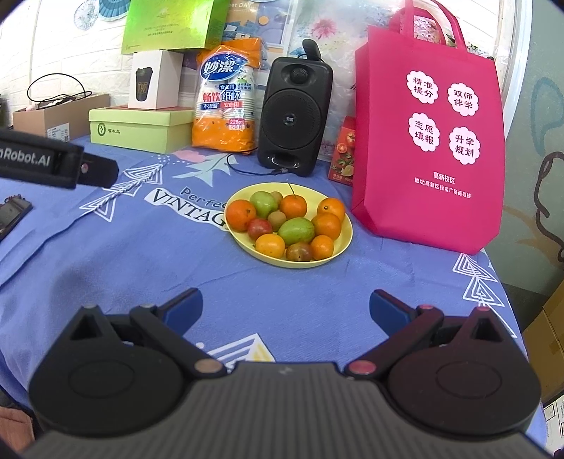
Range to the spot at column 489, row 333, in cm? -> 6.5
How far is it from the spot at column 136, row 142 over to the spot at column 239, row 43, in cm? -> 33.4
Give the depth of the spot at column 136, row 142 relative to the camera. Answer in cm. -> 51.5
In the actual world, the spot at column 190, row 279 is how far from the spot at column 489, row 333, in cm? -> 27.0
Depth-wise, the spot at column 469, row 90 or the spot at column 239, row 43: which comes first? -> spot at column 469, row 90
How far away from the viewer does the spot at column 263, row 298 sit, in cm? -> 26.8
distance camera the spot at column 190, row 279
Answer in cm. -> 27.0
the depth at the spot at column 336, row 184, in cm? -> 51.5
